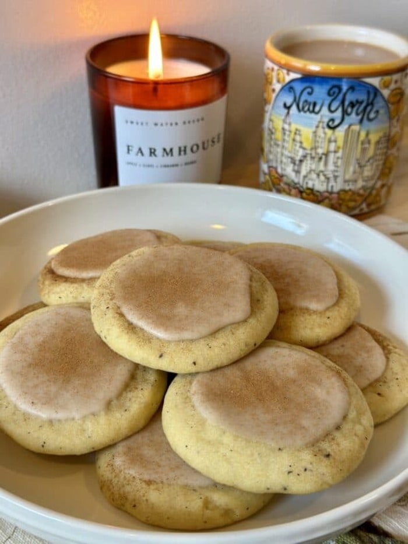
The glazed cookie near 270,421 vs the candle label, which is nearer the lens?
the glazed cookie

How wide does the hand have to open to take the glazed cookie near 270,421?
8.6 cm

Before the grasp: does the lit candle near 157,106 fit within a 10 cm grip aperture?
yes

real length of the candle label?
6.0 cm

